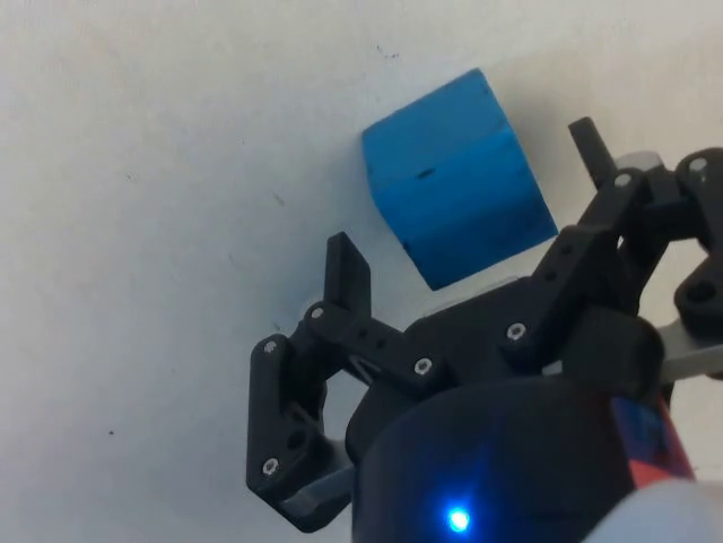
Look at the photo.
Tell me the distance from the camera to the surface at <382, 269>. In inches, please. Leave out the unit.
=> 12.1
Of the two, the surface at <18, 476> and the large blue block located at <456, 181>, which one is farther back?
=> surface at <18, 476>
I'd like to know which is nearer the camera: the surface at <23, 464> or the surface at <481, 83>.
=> surface at <481, 83>
